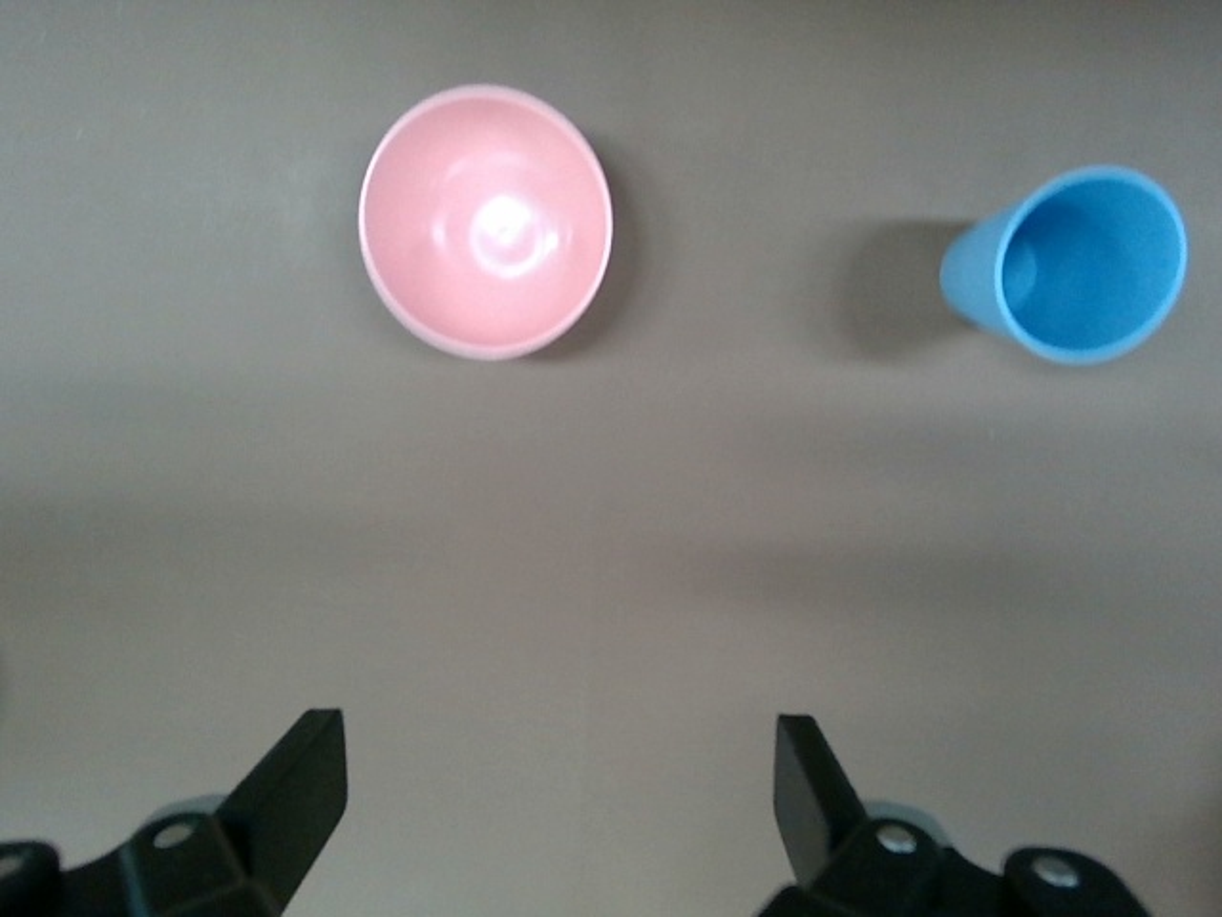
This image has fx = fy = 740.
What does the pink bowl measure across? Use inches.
5.2 in
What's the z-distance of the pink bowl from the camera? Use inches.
16.7 in
